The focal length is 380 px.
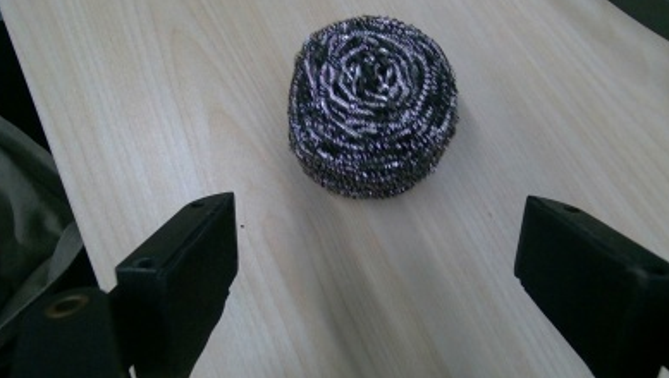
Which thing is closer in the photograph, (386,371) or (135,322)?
(135,322)

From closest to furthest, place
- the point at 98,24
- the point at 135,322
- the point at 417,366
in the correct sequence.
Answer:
the point at 135,322
the point at 417,366
the point at 98,24

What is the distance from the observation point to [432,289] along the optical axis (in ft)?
0.468

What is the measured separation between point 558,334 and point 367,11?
15.2 centimetres

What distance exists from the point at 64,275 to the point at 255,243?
0.178 m

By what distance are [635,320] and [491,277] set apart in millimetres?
81

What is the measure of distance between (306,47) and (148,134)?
81 millimetres

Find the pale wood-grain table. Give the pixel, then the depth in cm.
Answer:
(234, 83), 16.1 cm

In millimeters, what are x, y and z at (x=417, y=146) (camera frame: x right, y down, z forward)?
(26, -13, 117)

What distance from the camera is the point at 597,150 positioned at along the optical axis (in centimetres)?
14.8

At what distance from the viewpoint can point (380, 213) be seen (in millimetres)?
149

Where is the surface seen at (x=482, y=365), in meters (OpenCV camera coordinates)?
(0.055, 0.065, 0.137)

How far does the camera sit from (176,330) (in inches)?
2.63

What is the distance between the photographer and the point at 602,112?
15.0 cm

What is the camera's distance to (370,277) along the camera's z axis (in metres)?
0.145

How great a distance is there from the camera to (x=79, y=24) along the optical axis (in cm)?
17.0

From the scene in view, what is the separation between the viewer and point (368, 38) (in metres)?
0.122

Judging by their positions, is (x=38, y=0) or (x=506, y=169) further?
(x=38, y=0)
